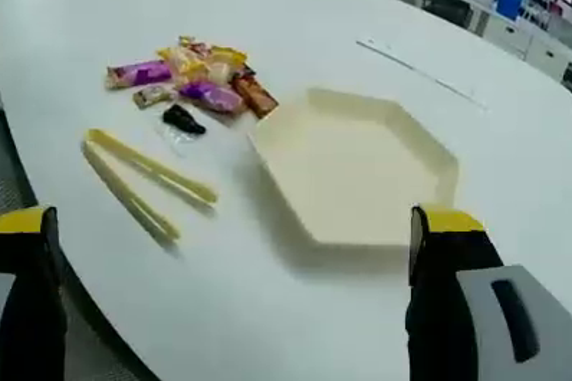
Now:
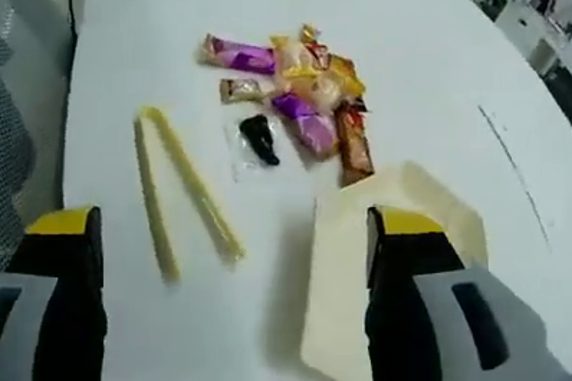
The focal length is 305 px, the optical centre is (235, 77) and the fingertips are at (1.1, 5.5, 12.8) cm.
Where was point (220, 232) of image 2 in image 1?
[187, 193]
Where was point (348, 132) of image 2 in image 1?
[248, 91]
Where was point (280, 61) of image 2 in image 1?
[172, 64]
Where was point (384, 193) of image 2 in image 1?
[299, 117]
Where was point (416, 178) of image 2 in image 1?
[323, 98]
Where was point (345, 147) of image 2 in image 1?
[251, 101]
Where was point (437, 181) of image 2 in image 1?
[344, 93]
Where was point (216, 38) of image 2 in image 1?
[115, 67]
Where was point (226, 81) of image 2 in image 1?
[137, 93]
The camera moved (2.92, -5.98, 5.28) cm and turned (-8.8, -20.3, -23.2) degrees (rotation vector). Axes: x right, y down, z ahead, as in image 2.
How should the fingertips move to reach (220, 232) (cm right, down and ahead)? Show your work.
In image 1: (187, 193)
Lens distortion: too large to triangulate
Estimated depth ≈ 19.9 cm
Right of the camera ≈ -1.1 cm
Down from the camera ≈ 11.2 cm
Offset = (right, down, depth) − fingertips = (-1.1, 11.2, 19.9) − (1.1, 5.5, 12.8) = (-2.2, 5.7, 7.1) cm
Between the fingers? no
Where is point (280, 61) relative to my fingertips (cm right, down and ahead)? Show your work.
In image 1: (172, 64)
Lens distortion: small
Corrected for the turn = (172, 64) rotated by (8.8, 20.3, 23.2) degrees = (298, 15)
Parallax in y = 15 − 61 = -46 px
Pixels from centre = 15 − 77 = -62 px
Depth = (focal length × move down − pixels from centre × move ahead) ÷ parallax = (305 × (-5.98) − (-62) × 5.28) ÷ (-46) = (-1823.9 − (-327.36)) ÷ (-46) = -1496.54 ÷ (-46) = 32.5 cm
Right of the camera = (x − centre x) × depth ÷ focal length = (280 − 235) × 32.5 ÷ 305 = 4.8 cm
Down from the camera = (y − centre y) × depth ÷ focal length = (61 − 77) × 32.5 ÷ 305 = -1.7 cm
Offset = (right, down, depth) − fingertips = (4.8, -1.7, 32.5) − (1.1, 5.5, 12.8) = (3.7, -7.2, 19.7) cm
Between the fingers? no
